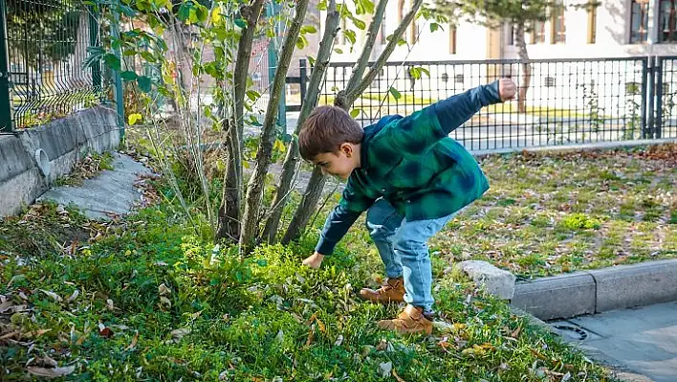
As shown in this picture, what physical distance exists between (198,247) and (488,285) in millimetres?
1757

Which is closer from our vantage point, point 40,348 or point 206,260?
point 40,348

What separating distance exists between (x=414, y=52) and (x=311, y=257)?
3471 cm

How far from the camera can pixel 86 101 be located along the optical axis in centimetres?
819

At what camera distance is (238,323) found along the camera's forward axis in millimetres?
3771

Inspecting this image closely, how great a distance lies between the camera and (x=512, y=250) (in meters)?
6.28

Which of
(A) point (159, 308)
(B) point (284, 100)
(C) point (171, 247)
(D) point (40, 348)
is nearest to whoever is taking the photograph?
(D) point (40, 348)

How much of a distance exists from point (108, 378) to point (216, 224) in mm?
2015

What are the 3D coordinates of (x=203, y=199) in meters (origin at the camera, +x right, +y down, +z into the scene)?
(-1.07, 0.07, 6.59)

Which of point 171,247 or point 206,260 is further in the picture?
point 171,247

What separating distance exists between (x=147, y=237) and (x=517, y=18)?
70.3 ft

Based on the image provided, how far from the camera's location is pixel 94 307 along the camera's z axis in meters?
3.79

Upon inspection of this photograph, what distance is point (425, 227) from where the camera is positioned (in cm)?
404

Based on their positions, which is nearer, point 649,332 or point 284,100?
point 649,332

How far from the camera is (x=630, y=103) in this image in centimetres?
1446

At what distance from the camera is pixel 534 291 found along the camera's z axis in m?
5.30

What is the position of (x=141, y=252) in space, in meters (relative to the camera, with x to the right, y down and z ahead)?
(-1.13, 0.35, 4.77)

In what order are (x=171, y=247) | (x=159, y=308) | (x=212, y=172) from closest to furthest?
(x=159, y=308) < (x=171, y=247) < (x=212, y=172)

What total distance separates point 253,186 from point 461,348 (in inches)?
60.2

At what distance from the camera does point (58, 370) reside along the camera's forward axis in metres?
3.09

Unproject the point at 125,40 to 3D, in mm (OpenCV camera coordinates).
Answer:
(-1126, -794, 4418)

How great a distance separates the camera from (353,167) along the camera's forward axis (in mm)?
4008

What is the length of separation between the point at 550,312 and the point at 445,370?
1804mm
